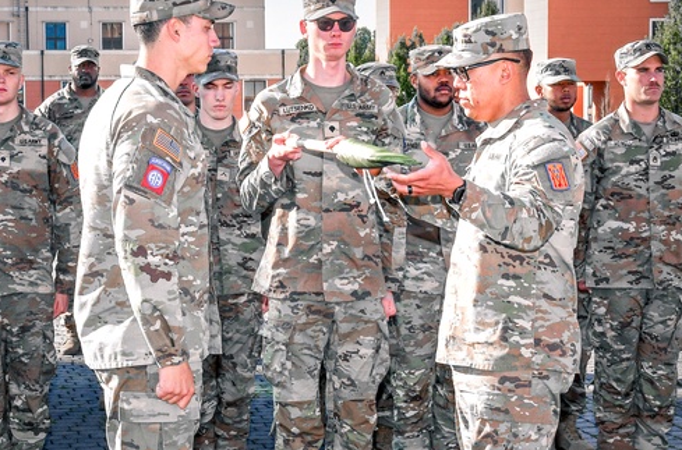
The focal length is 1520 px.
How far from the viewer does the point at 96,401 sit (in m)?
10.7

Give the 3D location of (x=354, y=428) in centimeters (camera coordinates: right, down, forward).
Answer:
(6, 87, 644)

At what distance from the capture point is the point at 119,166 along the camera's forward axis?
4840 mm

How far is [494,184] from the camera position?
5289 mm

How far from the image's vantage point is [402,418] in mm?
7831

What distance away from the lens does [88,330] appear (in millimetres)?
5006

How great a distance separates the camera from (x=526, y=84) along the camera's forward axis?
5.47 metres

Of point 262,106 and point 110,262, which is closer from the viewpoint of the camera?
point 110,262

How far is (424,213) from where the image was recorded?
25.6 feet

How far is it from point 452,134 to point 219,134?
1.40m

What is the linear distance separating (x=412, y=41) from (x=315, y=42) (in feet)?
227

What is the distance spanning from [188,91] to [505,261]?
3.84 meters

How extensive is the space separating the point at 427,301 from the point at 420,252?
11.0 inches

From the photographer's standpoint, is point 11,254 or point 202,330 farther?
point 11,254

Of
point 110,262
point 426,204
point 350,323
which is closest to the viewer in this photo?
point 110,262

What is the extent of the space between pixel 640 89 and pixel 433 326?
1653 millimetres

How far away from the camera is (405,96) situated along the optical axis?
216 feet

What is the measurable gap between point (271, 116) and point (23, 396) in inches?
76.4

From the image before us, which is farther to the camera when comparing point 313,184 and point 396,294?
point 396,294

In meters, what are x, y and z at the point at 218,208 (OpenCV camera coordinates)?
(-0.64, -0.09, 7.97)

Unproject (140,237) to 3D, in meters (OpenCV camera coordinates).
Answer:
(-0.63, 0.04, 4.79)

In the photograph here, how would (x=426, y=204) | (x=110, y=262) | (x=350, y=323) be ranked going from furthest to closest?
(x=426, y=204) → (x=350, y=323) → (x=110, y=262)

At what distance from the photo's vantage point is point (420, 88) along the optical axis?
28.9ft
